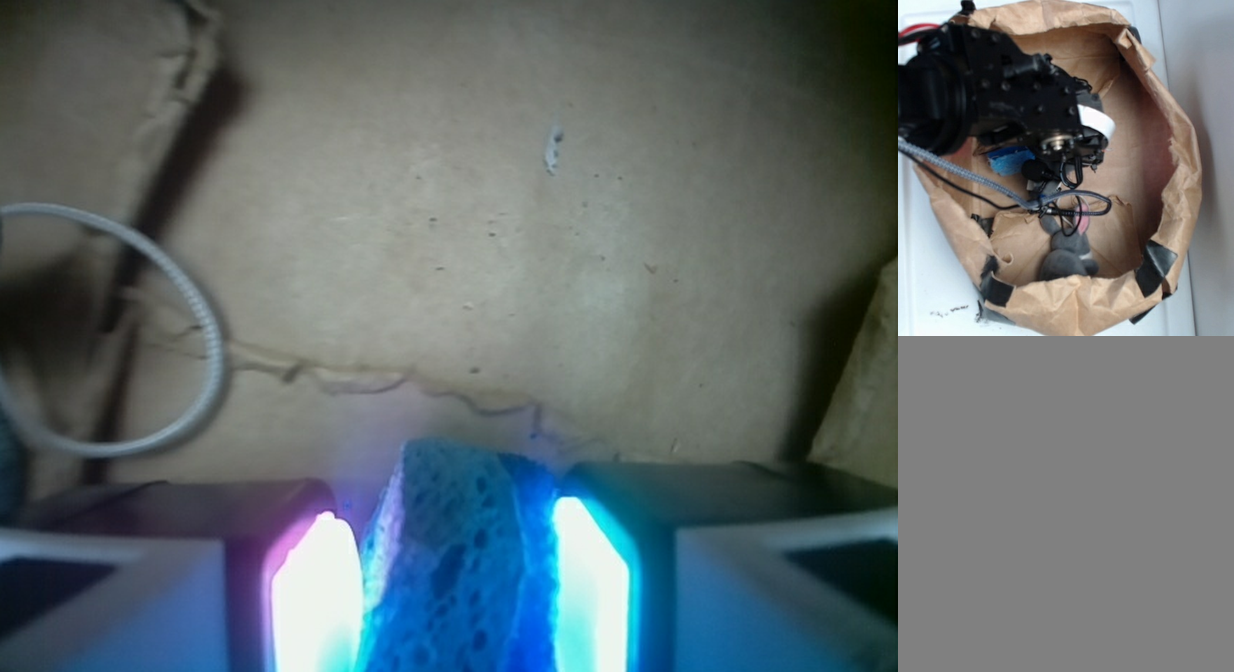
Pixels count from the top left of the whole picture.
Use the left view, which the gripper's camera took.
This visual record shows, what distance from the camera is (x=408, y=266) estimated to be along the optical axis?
6.7 centimetres

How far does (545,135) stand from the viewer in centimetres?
6.8

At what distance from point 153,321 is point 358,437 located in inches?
1.33

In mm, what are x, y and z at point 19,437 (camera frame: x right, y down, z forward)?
(-61, 14, 59)

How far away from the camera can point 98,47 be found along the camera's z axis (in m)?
0.063

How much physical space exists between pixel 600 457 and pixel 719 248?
0.116 feet

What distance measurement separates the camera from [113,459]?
2.48 inches

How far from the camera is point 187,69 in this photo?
0.061m

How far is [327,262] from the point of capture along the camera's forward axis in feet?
0.218

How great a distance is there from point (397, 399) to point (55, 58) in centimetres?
7.4

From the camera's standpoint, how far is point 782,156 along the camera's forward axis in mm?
70

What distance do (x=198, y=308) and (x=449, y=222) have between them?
0.125 ft

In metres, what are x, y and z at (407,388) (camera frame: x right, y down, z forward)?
(-0.006, 0.007, 0.067)

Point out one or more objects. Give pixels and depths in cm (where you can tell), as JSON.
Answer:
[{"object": "blue sponge", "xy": [451, 566]}, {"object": "brown paper liner", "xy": [565, 211], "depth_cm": 6.8}]

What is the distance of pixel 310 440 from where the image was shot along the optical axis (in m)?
0.066
